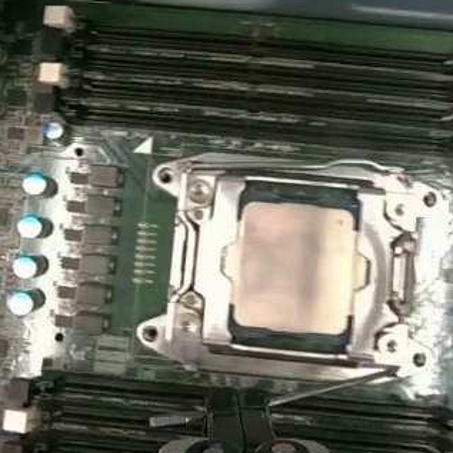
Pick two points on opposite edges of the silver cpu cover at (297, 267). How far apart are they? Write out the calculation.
Physical size ≈ 8.4 cm
Edges: (173, 256), (415, 278)
Size in the image = √((415 − 173)² + (278 − 256)²) = 243 px
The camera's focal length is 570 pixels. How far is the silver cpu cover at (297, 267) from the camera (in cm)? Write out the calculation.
Depth = focal length × physical size ÷ size in the image = 570 × 8.4 ÷ 243 = 19.7 cm
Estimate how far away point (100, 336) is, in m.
0.199
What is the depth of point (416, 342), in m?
0.197
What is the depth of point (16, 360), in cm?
19.9
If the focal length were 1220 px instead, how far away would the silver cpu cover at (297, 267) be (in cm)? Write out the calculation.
Depth = focal length × physical size ÷ size in the image = 1220 × 8.4 ÷ 243 = 42.2 cm
